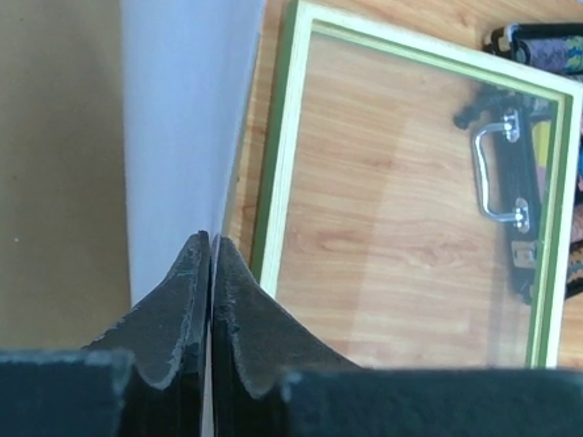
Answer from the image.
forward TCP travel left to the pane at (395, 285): 7.3 inches
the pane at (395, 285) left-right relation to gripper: Right
